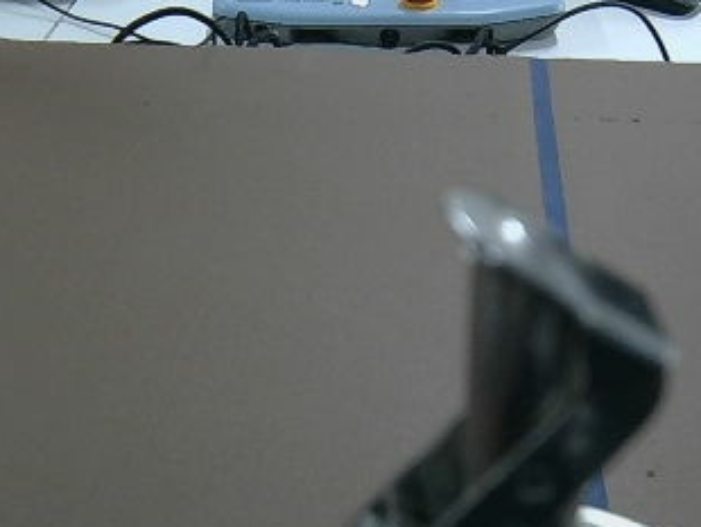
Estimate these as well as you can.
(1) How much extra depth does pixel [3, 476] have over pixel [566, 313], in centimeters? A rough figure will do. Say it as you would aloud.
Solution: twenty-one centimetres
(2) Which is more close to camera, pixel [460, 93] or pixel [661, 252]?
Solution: pixel [661, 252]
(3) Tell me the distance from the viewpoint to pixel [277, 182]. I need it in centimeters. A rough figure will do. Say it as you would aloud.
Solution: fifty-one centimetres
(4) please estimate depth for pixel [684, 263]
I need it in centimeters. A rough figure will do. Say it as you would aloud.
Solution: forty-five centimetres
